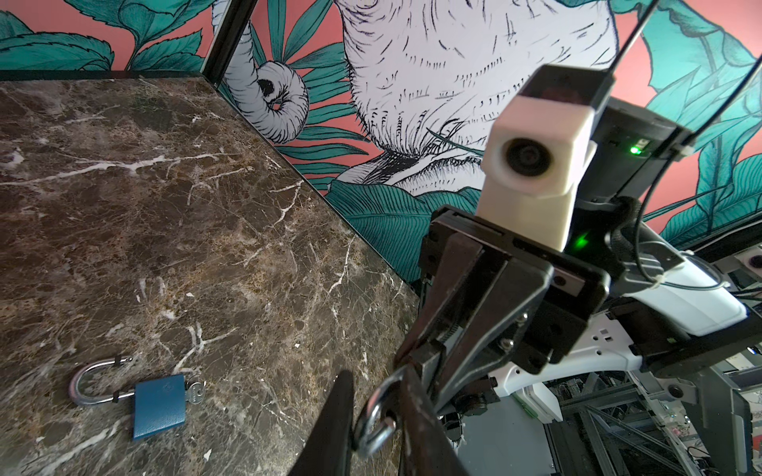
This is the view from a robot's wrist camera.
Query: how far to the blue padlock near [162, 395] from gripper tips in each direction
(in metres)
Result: left by 0.202; down by 0.164; forward by 0.106
